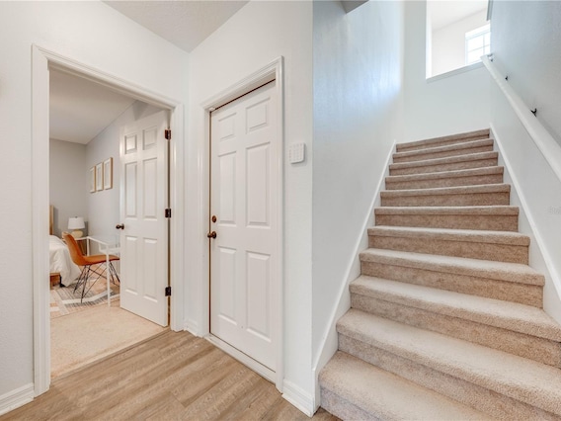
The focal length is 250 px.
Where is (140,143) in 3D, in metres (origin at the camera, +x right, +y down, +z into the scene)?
(-1.46, -0.70, 2.48)

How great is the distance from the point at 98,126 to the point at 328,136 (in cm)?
446

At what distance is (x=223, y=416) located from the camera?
131cm

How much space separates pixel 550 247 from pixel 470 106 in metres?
3.37

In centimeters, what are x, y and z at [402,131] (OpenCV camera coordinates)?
(191, -124, 398)

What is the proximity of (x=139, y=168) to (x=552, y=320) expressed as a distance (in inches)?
125

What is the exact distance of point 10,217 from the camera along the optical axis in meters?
1.30

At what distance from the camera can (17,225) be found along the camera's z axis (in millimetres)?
1318

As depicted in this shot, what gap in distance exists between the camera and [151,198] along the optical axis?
235cm

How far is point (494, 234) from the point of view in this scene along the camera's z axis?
5.53 feet

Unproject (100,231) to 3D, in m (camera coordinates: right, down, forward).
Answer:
(-3.50, 0.41, 4.57)

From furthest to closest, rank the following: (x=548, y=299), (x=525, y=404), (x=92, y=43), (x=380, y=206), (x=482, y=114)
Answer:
(x=482, y=114)
(x=380, y=206)
(x=92, y=43)
(x=548, y=299)
(x=525, y=404)

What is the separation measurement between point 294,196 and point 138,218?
1.87 meters

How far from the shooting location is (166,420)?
1268 mm

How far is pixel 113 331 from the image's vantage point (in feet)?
7.05

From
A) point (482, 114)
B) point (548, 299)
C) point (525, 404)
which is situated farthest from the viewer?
point (482, 114)

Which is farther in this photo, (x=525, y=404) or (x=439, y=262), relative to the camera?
(x=439, y=262)

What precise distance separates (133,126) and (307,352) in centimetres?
269

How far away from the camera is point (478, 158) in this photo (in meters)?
2.44

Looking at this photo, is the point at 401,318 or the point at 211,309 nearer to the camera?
the point at 401,318

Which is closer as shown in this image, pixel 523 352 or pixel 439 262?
pixel 523 352

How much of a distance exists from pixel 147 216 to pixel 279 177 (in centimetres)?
162

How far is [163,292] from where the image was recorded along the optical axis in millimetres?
2253
